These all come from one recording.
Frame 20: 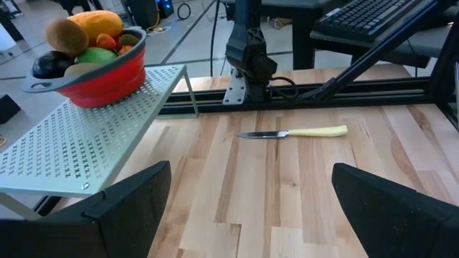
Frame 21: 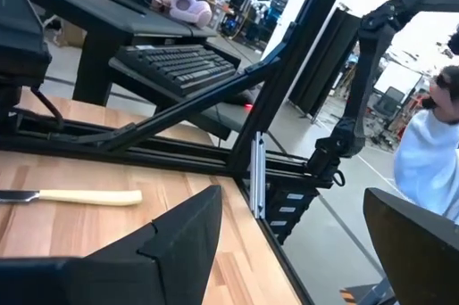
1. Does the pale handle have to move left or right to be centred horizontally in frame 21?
right
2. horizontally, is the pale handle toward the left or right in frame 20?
right
